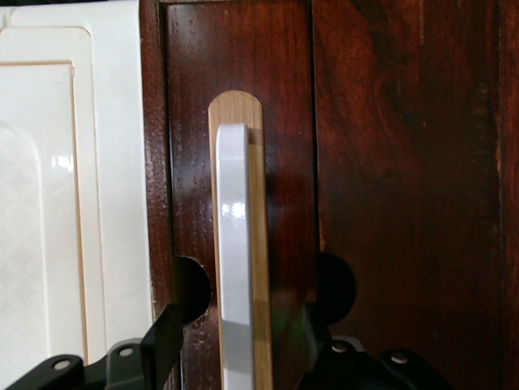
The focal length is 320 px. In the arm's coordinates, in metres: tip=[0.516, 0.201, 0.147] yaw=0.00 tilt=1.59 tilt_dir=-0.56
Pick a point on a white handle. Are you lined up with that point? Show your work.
White handle: pixel (237, 325)
Going straight down, the gripper lands at: (254, 300)
Error right in the image ≈ -0.012 m
Error up in the image ≈ 0.012 m (measured parallel to the ground, though from here the point appears below the landing spot)
Image right, in the arm's axes = (cos(yaw), sin(yaw)) = (cos(0.00), sin(0.00)) = (1.000, 0.000)
Image up, in the arm's axes = (-sin(yaw), cos(yaw)) = (0.000, 1.000)
Move = error right × image right + error up × image up = -0.012 × (1.000, 0.000) + 0.012 × (0.000, 1.000) = (-0.012, 0.012) m
Goal = tip + move = (0.516, 0.201) + (-0.012, 0.012) = (0.504, 0.213) m
Distance to move = √((-0.012)² + 0.012²) = 0.017 m
Lined up (within 0.02 m)? 0.017 < 0.02, so yes
